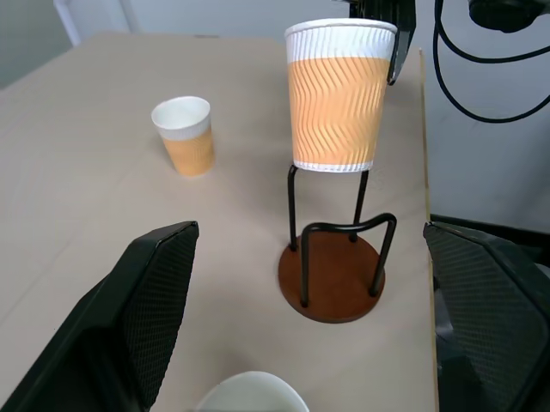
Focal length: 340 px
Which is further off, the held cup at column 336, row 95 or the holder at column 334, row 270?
the holder

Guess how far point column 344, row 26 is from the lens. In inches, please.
Maybe 7.8 in.

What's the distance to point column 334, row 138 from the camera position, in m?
Roughly 0.232 m from the viewpoint.

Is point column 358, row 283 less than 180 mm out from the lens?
No.

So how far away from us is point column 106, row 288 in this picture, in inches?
Roughly 2.5 in from the viewpoint.

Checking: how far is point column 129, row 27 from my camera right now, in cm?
It's roughly 97.8 cm from the lens.

